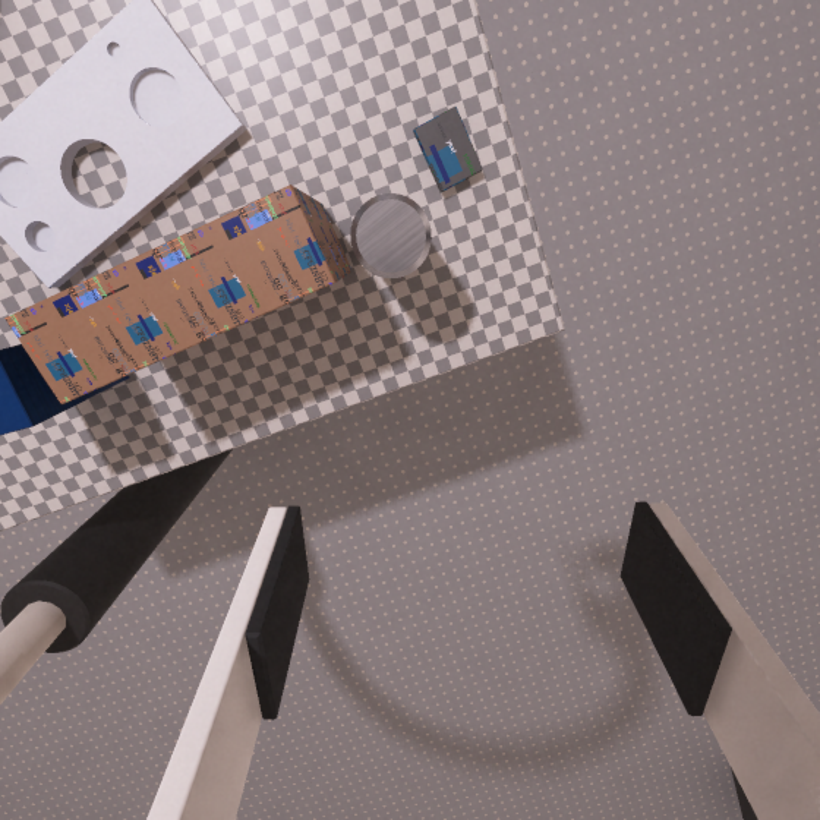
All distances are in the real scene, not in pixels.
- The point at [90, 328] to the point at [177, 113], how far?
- 21 centimeters
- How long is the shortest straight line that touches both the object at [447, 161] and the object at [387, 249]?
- 3 centimeters
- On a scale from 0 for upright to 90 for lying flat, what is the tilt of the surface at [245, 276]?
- 90 degrees
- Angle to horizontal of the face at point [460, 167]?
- 0 degrees
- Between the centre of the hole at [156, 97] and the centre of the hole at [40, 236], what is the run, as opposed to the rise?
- 15 centimeters
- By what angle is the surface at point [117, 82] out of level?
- 0 degrees
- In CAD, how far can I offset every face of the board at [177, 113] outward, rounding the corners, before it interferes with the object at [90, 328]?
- 4 centimeters
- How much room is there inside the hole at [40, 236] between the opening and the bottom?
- 1 centimeter
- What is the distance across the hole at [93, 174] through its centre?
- 5 centimeters
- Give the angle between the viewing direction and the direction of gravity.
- 17 degrees
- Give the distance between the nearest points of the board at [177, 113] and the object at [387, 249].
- 12 centimeters
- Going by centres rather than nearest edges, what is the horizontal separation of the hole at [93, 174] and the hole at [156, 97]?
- 8 centimeters
